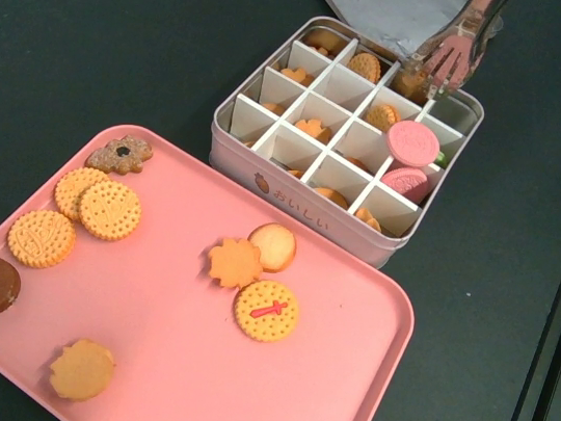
When sorting by increasing size, is it an error if the pink cookie seen at <413, 145> comes later than the compartmented box seen at <352, 167>? -> yes
Is this statement false or true: the compartmented box seen at <352, 167> is smaller than the pink cookie seen at <413, 145> in real life? -> false
